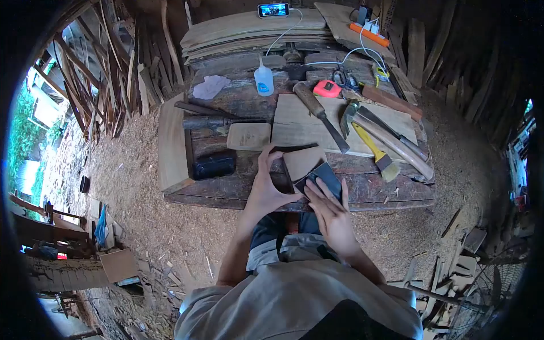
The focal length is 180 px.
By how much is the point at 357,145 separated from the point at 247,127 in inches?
10.70

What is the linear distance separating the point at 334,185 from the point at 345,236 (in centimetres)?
10.9

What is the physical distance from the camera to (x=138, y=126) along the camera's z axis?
160.0cm

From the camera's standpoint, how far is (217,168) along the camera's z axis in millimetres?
417

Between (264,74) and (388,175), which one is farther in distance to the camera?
(264,74)

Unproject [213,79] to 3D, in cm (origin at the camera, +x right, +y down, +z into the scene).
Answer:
(-19.1, -29.6, 49.5)

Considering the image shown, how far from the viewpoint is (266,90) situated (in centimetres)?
44.9

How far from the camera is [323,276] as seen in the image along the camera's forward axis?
10.60 inches

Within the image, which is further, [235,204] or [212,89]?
[212,89]

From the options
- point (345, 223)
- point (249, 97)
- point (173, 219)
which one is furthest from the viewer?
point (173, 219)

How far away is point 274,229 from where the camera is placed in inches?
25.07

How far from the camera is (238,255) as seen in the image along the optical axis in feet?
1.177

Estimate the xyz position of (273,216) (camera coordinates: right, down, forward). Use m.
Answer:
(0.004, 0.188, 0.685)

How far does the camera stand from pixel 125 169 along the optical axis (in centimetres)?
143.0

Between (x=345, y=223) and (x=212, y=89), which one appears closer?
(x=345, y=223)

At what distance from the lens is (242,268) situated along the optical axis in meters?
0.375

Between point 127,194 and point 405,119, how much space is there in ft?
6.980

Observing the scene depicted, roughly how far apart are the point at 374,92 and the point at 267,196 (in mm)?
436

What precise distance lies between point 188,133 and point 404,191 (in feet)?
2.009

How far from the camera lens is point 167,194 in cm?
40.5

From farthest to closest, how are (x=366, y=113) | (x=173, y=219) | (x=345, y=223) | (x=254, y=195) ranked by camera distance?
(x=173, y=219)
(x=366, y=113)
(x=254, y=195)
(x=345, y=223)

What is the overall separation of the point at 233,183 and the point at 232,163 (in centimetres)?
5.1

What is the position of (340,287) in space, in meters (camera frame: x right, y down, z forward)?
(0.115, 0.200, 0.230)
